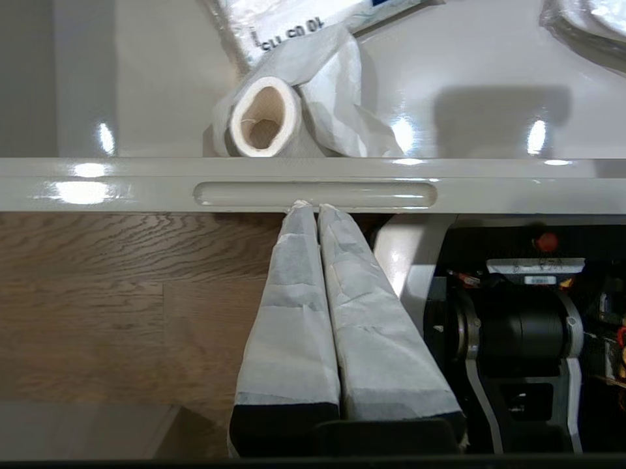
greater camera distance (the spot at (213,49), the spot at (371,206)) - the spot at (213,49)
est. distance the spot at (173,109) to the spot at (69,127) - 10.9 cm
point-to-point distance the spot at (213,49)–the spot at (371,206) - 28.0 cm
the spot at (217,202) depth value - 22.0 cm
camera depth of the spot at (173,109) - 41.1 cm
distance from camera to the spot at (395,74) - 42.8 cm
